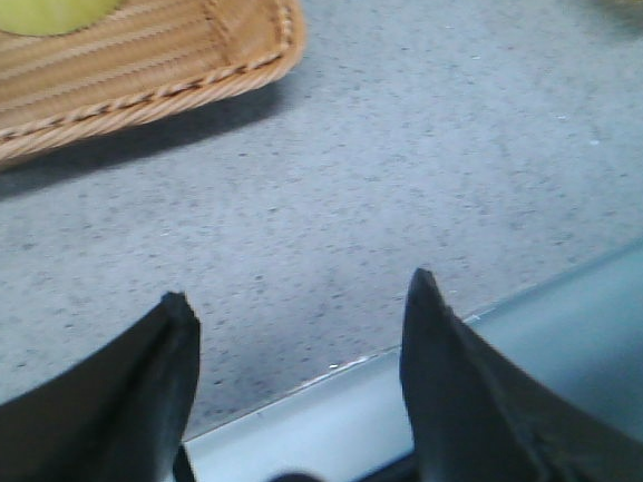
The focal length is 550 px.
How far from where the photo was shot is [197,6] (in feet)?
1.140

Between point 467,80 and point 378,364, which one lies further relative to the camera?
point 467,80

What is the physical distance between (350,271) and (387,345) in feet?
0.149

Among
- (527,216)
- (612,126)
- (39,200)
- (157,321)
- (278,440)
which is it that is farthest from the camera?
(612,126)

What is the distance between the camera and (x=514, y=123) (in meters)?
0.353

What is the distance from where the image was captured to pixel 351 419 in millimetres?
284

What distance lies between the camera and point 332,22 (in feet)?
1.205

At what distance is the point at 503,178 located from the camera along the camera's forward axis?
0.339 meters

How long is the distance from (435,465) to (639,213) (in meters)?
0.300

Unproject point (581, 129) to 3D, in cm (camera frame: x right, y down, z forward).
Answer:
(16.8, -7.2, 35.6)

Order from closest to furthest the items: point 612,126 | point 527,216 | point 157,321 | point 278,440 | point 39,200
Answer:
point 157,321 → point 278,440 → point 39,200 → point 527,216 → point 612,126

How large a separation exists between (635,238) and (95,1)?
0.354 metres

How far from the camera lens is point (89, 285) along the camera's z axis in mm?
297

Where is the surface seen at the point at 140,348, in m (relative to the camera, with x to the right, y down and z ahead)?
(-0.029, 0.018, 0.090)

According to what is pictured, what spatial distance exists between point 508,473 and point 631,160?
33.6cm

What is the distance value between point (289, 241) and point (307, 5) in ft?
0.565

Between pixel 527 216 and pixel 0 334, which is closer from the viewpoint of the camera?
pixel 0 334

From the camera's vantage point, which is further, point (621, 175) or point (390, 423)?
point (621, 175)

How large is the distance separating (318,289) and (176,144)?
123 millimetres

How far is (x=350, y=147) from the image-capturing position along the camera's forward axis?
33.8cm

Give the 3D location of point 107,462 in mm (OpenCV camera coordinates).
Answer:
(-29, 29, 75)

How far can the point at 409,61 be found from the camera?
362 mm

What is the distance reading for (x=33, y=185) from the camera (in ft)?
1.023
